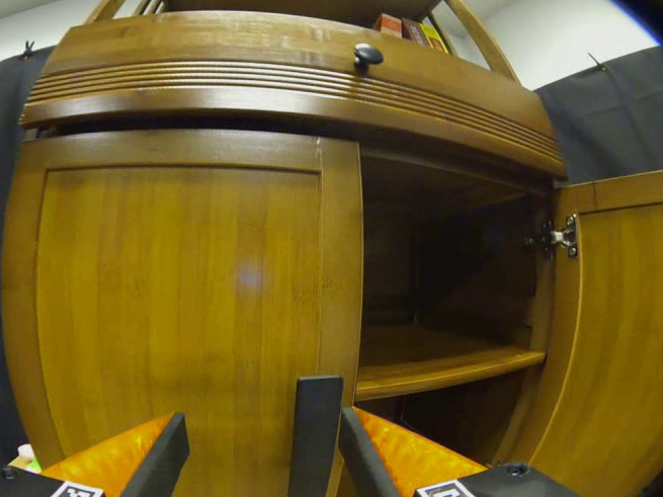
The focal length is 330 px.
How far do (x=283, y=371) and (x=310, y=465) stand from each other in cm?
8.5

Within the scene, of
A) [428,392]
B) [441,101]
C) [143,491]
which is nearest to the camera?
[143,491]

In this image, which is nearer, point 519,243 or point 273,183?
point 273,183

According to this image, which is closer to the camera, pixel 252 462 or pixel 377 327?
pixel 252 462

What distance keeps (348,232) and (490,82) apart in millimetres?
280

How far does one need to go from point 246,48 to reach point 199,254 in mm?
192

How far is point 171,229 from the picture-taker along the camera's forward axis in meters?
0.193

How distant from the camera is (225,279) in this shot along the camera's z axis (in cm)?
20.5

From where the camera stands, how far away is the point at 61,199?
0.165m

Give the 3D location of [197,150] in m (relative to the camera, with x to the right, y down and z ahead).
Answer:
(-0.088, -0.079, 0.200)

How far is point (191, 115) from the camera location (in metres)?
0.196

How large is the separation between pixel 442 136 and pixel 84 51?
319 mm

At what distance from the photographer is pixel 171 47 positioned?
19.0cm

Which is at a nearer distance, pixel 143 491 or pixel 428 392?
pixel 143 491

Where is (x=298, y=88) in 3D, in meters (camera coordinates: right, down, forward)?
(-0.018, -0.137, 0.217)

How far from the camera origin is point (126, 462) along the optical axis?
0.073m

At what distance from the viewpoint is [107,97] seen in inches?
6.66

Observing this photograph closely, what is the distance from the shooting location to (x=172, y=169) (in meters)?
0.195

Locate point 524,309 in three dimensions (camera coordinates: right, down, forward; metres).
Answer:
(0.258, 0.081, 0.364)

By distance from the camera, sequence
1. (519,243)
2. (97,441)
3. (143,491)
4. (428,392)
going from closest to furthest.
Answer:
(143,491) → (97,441) → (519,243) → (428,392)

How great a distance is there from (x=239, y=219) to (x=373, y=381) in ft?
0.643

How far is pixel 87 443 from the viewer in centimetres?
15.4

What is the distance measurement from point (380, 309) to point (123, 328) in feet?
1.601
